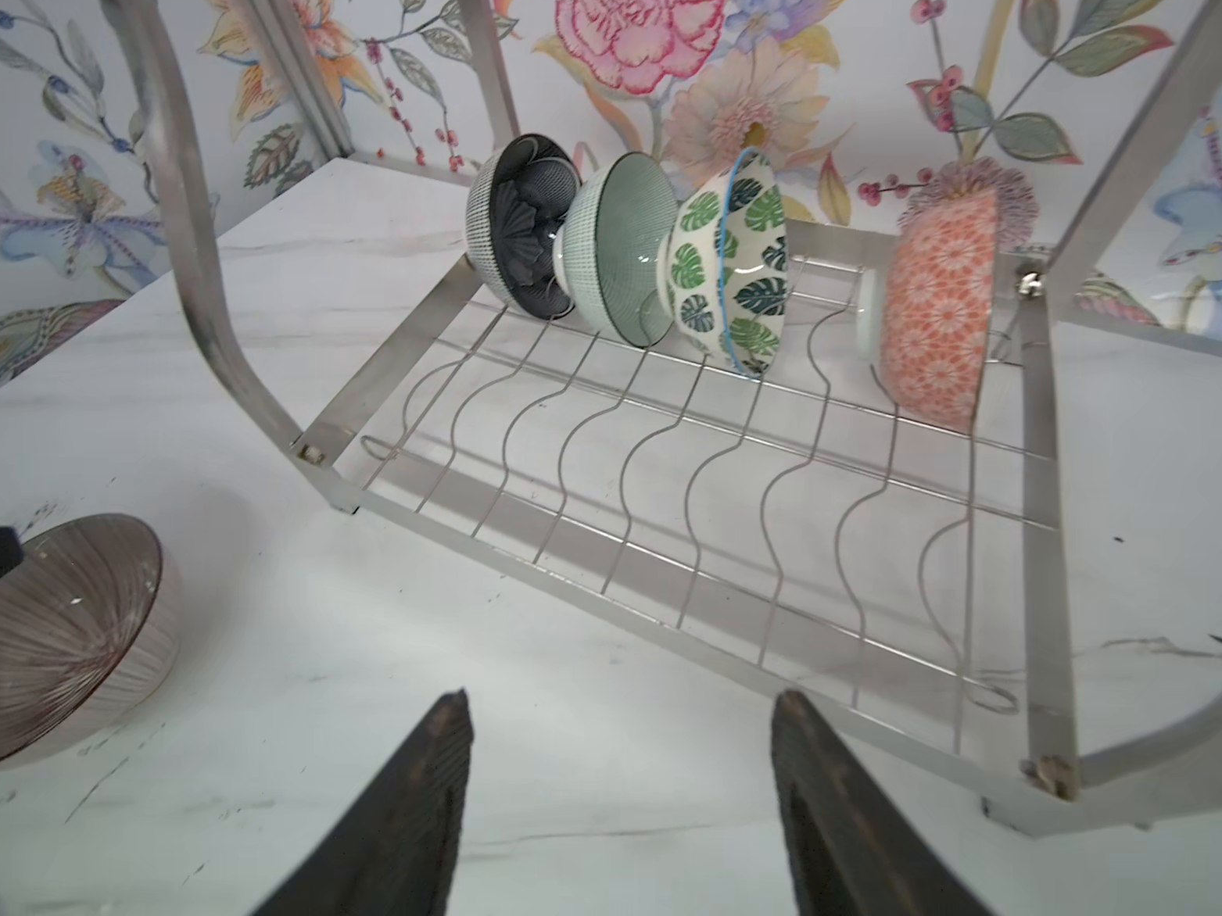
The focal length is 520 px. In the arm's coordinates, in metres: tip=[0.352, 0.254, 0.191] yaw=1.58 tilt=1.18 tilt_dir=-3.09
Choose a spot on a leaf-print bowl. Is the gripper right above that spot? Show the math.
Leaf-print bowl: pixel (720, 295)
Spot straight below the gripper: (649, 825)
Error right in the image ≈ 0.051 m
Error up in the image ≈ 0.194 m
Image right, in the arm's axes = (cos(yaw), sin(yaw)) = (cos(1.58), sin(1.58)) = (-0.009, 1.000)
Image up, in the arm's axes = (-sin(yaw), cos(yaw)) = (-1.000, -0.009)
Move = error right × image right + error up × image up = 0.051 × (-0.009, 1.000) + 0.194 × (-1.000, -0.009) = (-0.194, 0.049) m
New position = tip + move = (0.352, 0.254) + (-0.194, 0.049) = (0.158, 0.303) m
Length of the move = √((-0.194)² + 0.049²) = 0.200 m
Lined up (within 0.02 m)? 0.200 ≥ 0.02, so no
